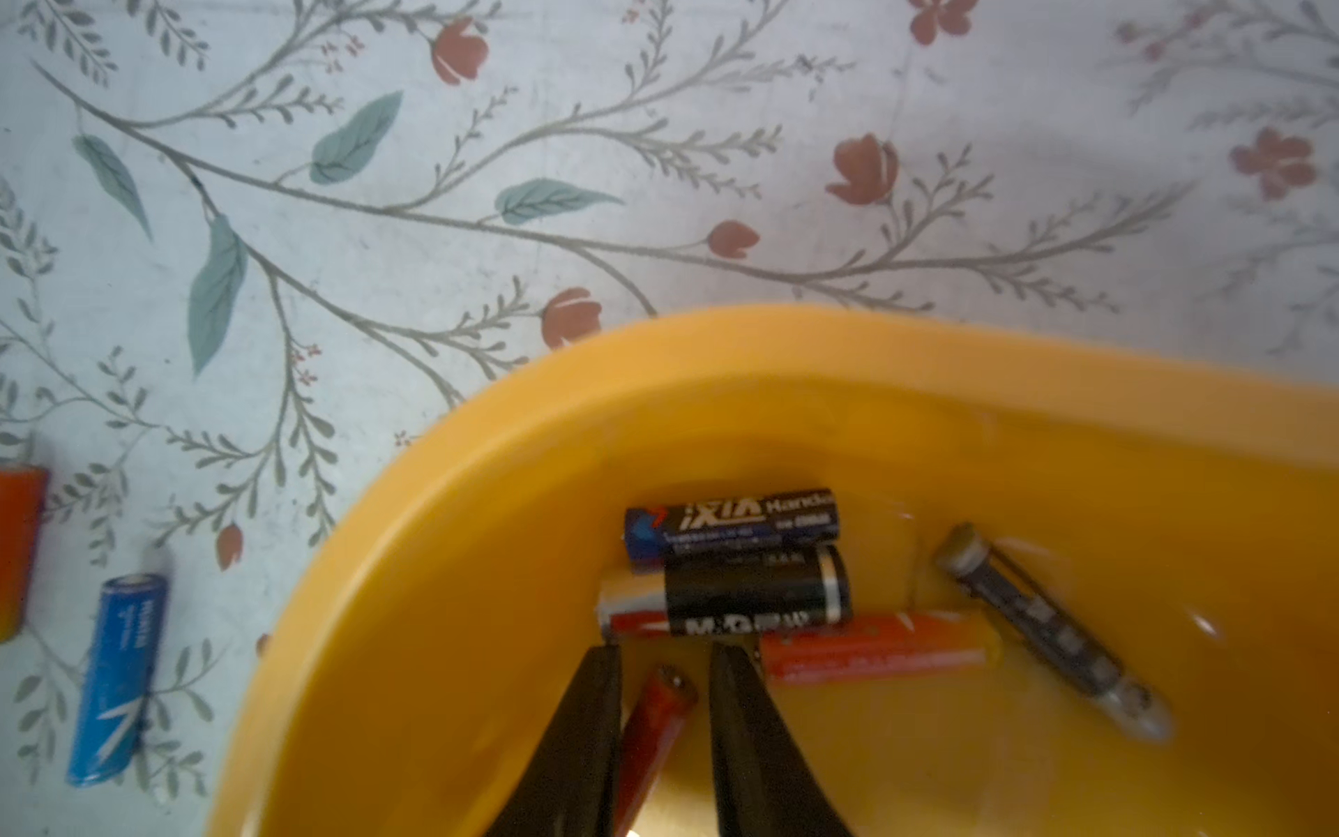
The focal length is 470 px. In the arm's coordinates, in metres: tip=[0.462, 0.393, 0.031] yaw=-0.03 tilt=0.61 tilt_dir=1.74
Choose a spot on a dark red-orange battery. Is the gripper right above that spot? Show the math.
Dark red-orange battery: at (667, 699)
Where the gripper would land: (666, 677)
Gap right in the image ≈ 0.000 m
Gap up in the image ≈ -0.004 m
Image right, in the arm's axes = (cos(yaw), sin(yaw)) = (cos(-0.03), sin(-0.03)) = (1.000, -0.030)
Image up, in the arm's axes = (-sin(yaw), cos(yaw)) = (0.030, 1.000)
Move = gap right × image right + gap up × image up = 0.000 × (1.000, -0.030) + (-0.004) × (0.030, 1.000) = (0.000, -0.004) m
Target = tip + move = (0.462, 0.393) + (0.000, -0.004) = (0.462, 0.389) m
Distance to move = √(0.000² + (-0.004)²) = 0.004 m
Lined up (within 0.02 m)? 0.004 < 0.02, so yes
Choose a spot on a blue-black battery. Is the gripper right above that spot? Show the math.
Blue-black battery: at (132, 605)
Where the gripper would land: (666, 677)
Gap right in the image ≈ -0.133 m
Gap up in the image ≈ 0.007 m
Image right, in the arm's axes = (cos(yaw), sin(yaw)) = (cos(-0.03), sin(-0.03)) = (1.000, -0.030)
Image up, in the arm's axes = (-sin(yaw), cos(yaw)) = (0.030, 1.000)
Move = gap right × image right + gap up × image up = -0.133 × (1.000, -0.030) + 0.007 × (0.030, 1.000) = (-0.133, 0.011) m
Target = tip + move = (0.462, 0.393) + (-0.133, 0.011) = (0.329, 0.404) m
Distance to move = √((-0.133)² + 0.011²) = 0.133 m
Lined up (within 0.02 m)? 0.133 ≥ 0.02, so no
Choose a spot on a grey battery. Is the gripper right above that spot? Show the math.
Grey battery: at (992, 579)
Where the gripper would land: (666, 677)
Gap right in the image ≈ 0.063 m
Gap up in the image ≈ 0.020 m
Image right, in the arm's axes = (cos(yaw), sin(yaw)) = (cos(-0.03), sin(-0.03)) = (1.000, -0.030)
Image up, in the arm's axes = (-sin(yaw), cos(yaw)) = (0.030, 1.000)
Move = gap right × image right + gap up × image up = 0.063 × (1.000, -0.030) + 0.020 × (0.030, 1.000) = (0.064, 0.018) m
Target = tip + move = (0.462, 0.393) + (0.064, 0.018) = (0.526, 0.411) m
Distance to move = √(0.064² + 0.018²) = 0.066 m
Lined up (within 0.02 m)? 0.066 ≥ 0.02, so no
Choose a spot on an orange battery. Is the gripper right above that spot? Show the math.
Orange battery: at (918, 640)
Where the gripper would land: (666, 677)
Gap right in the image ≈ 0.049 m
Gap up in the image ≈ 0.008 m
Image right, in the arm's axes = (cos(yaw), sin(yaw)) = (cos(-0.03), sin(-0.03)) = (1.000, -0.030)
Image up, in the arm's axes = (-sin(yaw), cos(yaw)) = (0.030, 1.000)
Move = gap right × image right + gap up × image up = 0.049 × (1.000, -0.030) + 0.008 × (0.030, 1.000) = (0.049, 0.007) m
Target = tip + move = (0.462, 0.393) + (0.049, 0.007) = (0.511, 0.400) m
Distance to move = √(0.049² + 0.007²) = 0.049 m
Lined up (within 0.02 m)? 0.049 ≥ 0.02, so no
